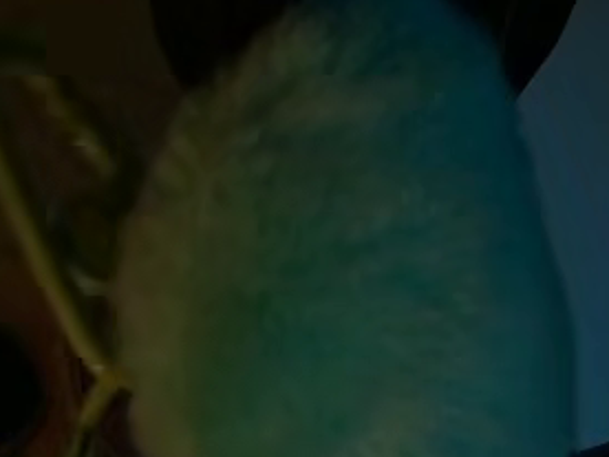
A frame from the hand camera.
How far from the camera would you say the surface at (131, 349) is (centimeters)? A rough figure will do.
7 cm
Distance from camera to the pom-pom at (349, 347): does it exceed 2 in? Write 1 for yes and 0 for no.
1
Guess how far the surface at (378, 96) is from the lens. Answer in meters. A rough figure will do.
0.07 m
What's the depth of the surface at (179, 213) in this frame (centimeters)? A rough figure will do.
7 cm
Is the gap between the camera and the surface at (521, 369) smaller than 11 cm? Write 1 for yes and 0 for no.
1
